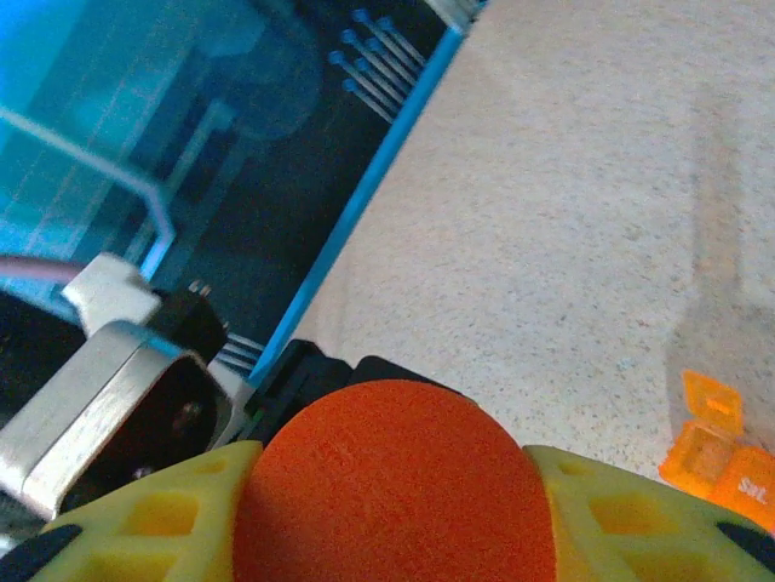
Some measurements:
(1) Is the gripper to the left of the containers @ 717,446 in the image?
Solution: yes
(2) Along the approach axis only, how far from the fingertips to the containers @ 717,446?
Solution: 5.1 inches
